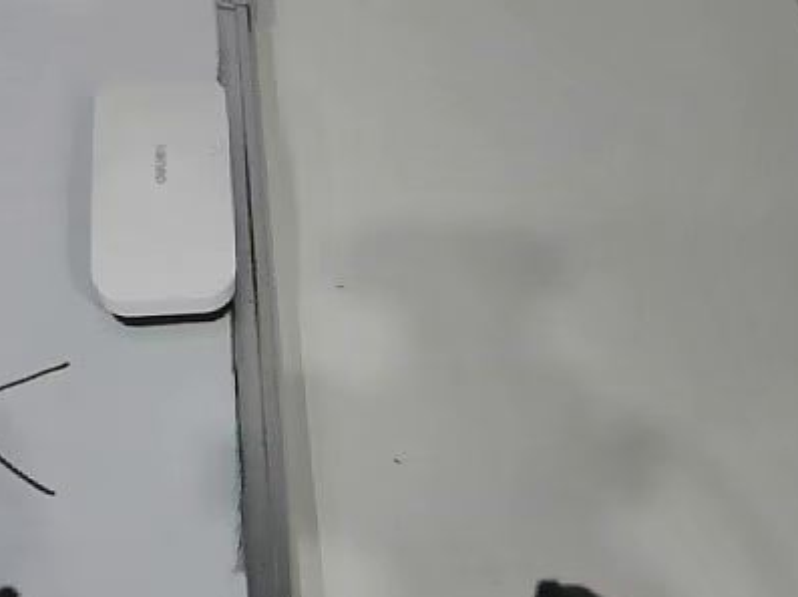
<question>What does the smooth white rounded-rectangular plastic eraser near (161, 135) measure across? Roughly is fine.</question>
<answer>around 6 centimeters</answer>
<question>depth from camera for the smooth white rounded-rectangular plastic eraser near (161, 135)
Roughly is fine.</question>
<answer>around 45 centimeters</answer>
